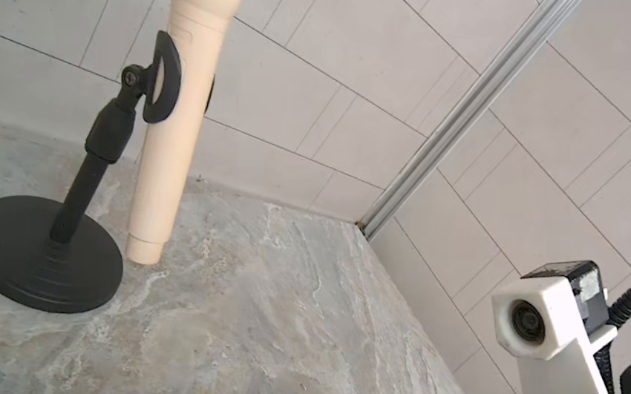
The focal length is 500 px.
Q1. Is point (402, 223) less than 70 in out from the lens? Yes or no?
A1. Yes

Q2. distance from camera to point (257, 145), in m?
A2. About 0.746 m

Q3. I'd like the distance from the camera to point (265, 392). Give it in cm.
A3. About 48.6 cm

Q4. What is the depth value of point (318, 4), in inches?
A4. About 25.6 in

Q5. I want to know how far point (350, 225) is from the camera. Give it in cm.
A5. About 92.0 cm

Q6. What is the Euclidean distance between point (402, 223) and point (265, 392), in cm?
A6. About 53.1 cm

